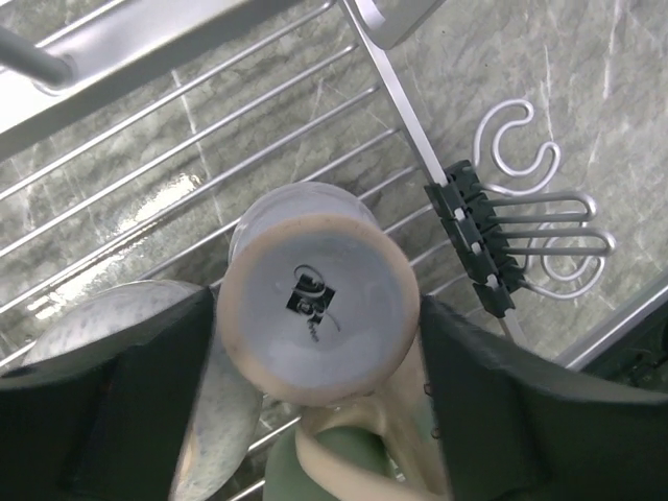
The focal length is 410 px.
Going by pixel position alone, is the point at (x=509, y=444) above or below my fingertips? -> Below.
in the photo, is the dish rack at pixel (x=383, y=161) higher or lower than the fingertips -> Higher.
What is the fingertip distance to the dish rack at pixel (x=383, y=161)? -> 14.6 cm.
